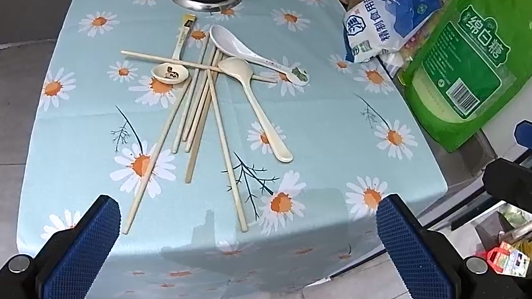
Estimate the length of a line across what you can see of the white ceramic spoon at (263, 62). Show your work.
Real size ≈ 13.6 cm
Endpoints: (210, 33), (305, 85)
Size in pixels = sqrt((305 - 210)^2 + (85 - 33)^2) = 108 px
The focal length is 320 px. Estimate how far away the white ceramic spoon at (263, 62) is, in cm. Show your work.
Depth = focal length * real size / size in pixels = 320 * 13.6 / 108 = 40.3 cm
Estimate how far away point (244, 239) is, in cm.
26.4
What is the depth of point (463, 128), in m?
0.343
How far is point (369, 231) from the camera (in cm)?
35.7
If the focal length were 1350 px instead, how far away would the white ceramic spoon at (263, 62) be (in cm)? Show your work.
Depth = focal length * real size / size in pixels = 1350 * 13.6 / 108 = 170.0 cm
